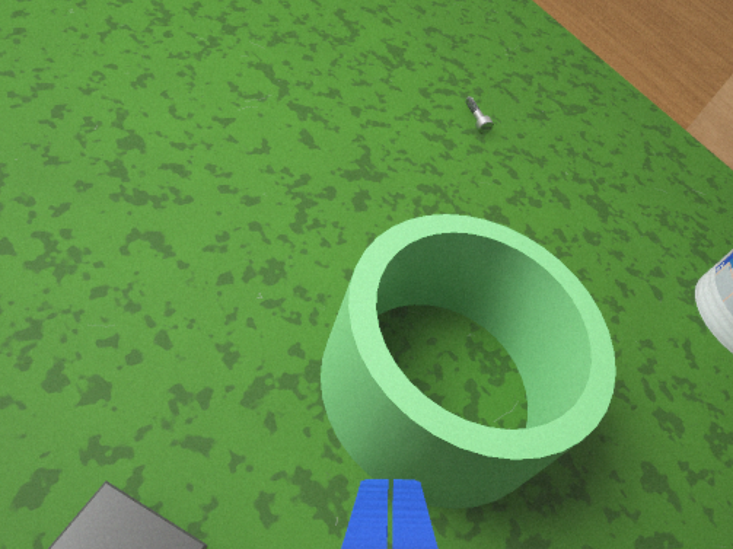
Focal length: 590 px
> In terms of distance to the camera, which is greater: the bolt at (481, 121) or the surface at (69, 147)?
The bolt at (481, 121) is the farther one.
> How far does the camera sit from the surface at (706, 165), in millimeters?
382 millimeters from the camera.
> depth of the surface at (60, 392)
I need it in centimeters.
The camera is 19.7 centimeters from the surface at (60, 392).
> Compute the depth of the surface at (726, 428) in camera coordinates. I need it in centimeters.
Looks like 25.4 centimeters.
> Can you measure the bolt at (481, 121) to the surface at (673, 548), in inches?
About 9.0 inches.
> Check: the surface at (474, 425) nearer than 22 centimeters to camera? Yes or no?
Yes
